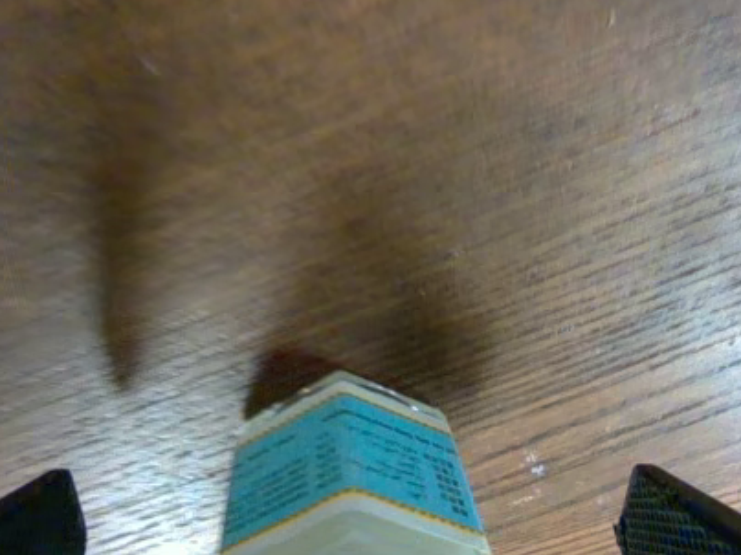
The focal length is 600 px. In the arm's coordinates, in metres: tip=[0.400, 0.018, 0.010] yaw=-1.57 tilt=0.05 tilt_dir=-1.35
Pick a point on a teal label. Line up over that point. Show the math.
Teal label: pixel (349, 449)
Going straight down, the gripper lands at: (349, 425)
Gap right in the picture ~ -0.001 m
Gap up in the picture ~ 0.013 m, ignoring height (the point only appears below the landing spot because of the viewpoint)
Picture right, in the arm's axes = (cos(yaw), sin(yaw)) = (cos(-1.57), sin(-1.57)) = (0.001, -1.000)
Picture up, in the arm's axes = (-sin(yaw), cos(yaw)) = (1.000, 0.001)
Move = gap right * picture right + gap up * picture up = -0.001 * (0.001, -1.000) + 0.013 * (1.000, 0.001) = (0.013, 0.001) m
Goal = tip + move = (0.400, 0.018) + (0.013, 0.001) = (0.413, 0.019) m
Length of the move = sqrt(0.013**2 + 0.001**2) = 0.013 m
Lined up to begin with (within 0.02 m)? 0.013 < 0.02, so yes
